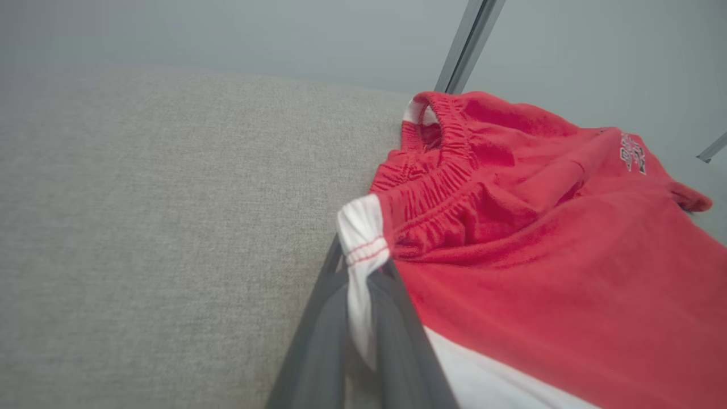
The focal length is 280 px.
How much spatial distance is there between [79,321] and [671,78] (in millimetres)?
1060

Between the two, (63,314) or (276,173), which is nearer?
(63,314)

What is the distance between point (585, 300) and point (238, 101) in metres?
0.251

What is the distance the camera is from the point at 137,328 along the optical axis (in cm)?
9.5

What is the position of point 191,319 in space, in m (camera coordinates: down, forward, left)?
(0.044, 0.100, 0.062)

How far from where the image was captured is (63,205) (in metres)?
0.124

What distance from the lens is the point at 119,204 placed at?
0.424 ft

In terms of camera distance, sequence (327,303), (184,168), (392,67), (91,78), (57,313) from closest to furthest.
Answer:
(327,303) < (57,313) < (184,168) < (91,78) < (392,67)

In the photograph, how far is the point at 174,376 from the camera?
3.46 inches

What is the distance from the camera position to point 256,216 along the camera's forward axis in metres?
0.138

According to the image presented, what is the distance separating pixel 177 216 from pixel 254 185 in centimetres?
3.9

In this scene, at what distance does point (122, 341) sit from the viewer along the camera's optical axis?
3.61 inches

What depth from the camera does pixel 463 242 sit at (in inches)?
5.08

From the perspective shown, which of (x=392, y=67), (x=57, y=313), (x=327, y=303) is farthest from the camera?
(x=392, y=67)

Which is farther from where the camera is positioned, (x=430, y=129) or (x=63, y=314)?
(x=430, y=129)

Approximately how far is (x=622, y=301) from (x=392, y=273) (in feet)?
0.420

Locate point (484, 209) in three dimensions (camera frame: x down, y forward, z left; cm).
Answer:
(0.5, 13.4, -5.8)

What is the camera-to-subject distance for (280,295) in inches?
4.43

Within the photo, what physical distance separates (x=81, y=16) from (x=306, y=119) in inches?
19.14

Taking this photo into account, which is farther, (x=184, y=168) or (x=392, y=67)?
(x=392, y=67)

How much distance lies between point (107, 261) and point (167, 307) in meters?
0.035

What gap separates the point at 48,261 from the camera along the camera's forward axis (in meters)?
0.105

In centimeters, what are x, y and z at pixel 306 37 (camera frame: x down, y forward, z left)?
(-28.3, 48.7, 9.7)
